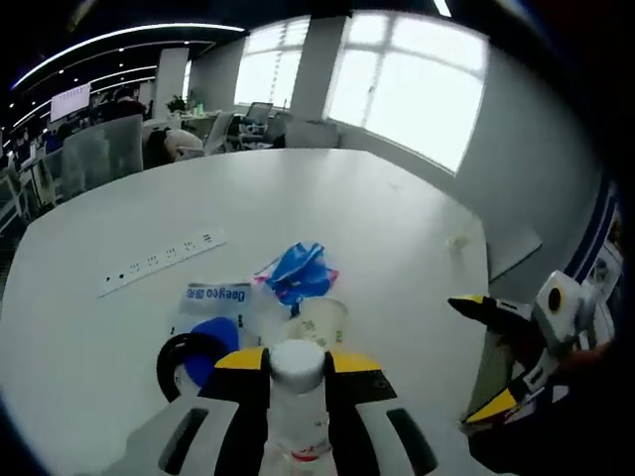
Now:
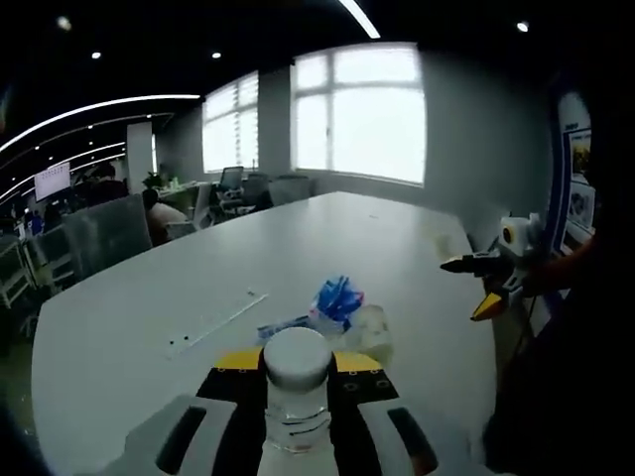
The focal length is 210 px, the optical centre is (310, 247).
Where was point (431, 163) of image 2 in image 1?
[469, 154]
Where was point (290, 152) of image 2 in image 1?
[325, 100]
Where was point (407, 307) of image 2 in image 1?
[384, 312]
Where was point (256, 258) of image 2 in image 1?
[234, 197]
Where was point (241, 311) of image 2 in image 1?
[187, 257]
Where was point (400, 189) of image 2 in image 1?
[429, 170]
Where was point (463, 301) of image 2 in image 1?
[456, 328]
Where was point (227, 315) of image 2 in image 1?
[172, 258]
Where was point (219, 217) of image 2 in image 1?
[234, 149]
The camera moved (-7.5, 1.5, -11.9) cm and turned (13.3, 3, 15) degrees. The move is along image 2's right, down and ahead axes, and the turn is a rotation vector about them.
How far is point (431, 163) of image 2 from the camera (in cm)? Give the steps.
In image 1: (469, 154)
Lens distortion: too large to triangulate
Estimated depth ≈ 182.9 cm
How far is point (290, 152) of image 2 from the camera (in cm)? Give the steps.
In image 1: (325, 100)
Lens distortion: too large to triangulate
Estimated depth ≈ 280.8 cm
